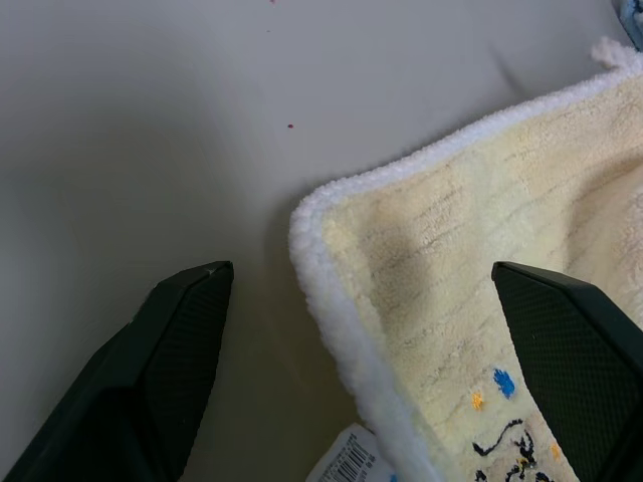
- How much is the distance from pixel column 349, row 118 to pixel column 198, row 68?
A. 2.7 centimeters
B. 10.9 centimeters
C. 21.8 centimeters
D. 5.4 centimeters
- D.
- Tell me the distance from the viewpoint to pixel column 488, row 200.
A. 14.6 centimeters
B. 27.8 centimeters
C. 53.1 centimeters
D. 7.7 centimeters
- A.
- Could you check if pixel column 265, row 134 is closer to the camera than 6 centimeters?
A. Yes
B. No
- B.
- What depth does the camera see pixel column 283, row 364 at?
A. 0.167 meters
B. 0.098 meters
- B.
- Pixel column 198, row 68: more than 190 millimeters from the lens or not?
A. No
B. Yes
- A.
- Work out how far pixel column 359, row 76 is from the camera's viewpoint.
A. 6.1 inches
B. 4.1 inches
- A.
